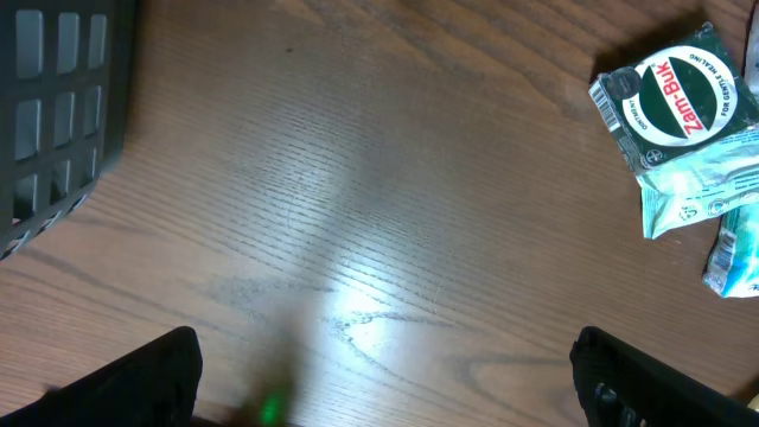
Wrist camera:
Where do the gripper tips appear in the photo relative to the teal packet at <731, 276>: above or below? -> below
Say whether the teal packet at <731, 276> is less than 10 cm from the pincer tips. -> no
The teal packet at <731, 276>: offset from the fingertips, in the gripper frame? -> right: 24.2 cm, down: 8.3 cm and forward: 14.8 cm
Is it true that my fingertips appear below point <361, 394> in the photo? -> no
